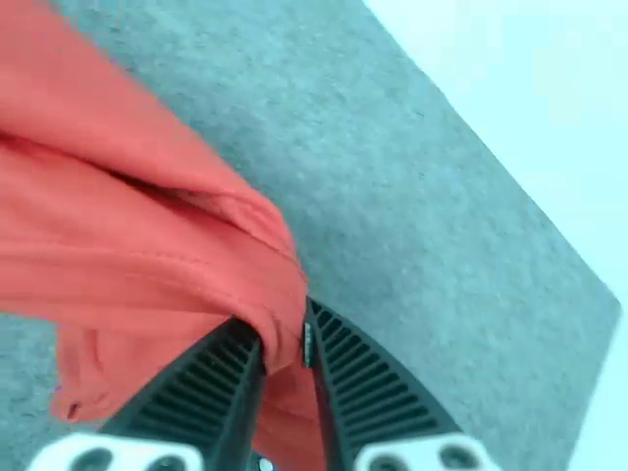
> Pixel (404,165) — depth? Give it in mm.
roughly 433 mm
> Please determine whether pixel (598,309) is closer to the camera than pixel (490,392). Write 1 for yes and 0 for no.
0
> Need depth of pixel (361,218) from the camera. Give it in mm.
roughly 404 mm
